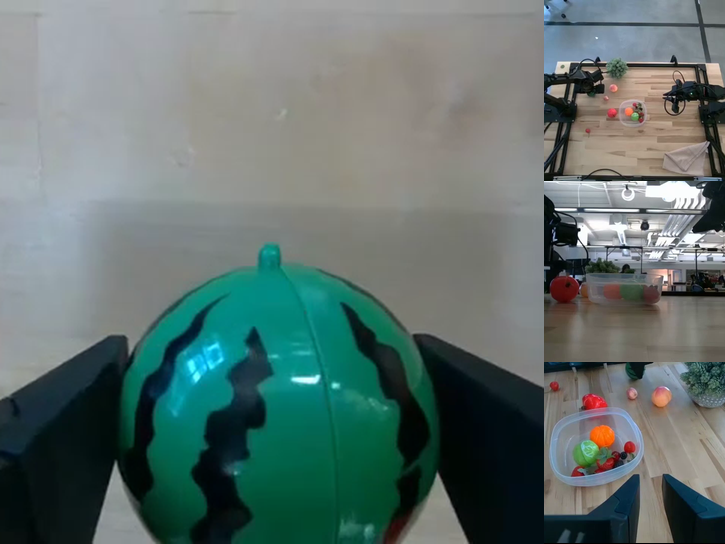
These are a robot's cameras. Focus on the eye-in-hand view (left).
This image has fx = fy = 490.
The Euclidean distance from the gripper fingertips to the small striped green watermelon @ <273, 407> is 0.038 meters.
